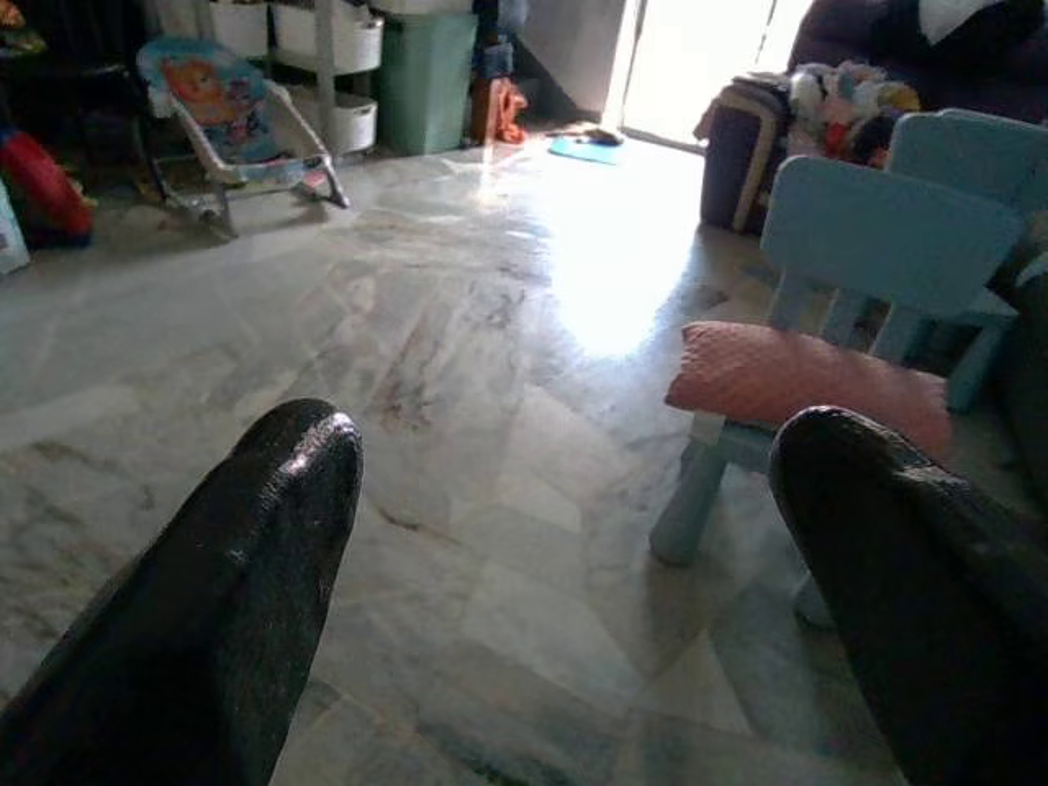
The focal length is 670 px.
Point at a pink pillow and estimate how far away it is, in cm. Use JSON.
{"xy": [744, 372], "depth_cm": 104.4}
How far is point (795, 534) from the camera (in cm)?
10.2
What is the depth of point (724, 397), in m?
1.030
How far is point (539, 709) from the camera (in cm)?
92.3
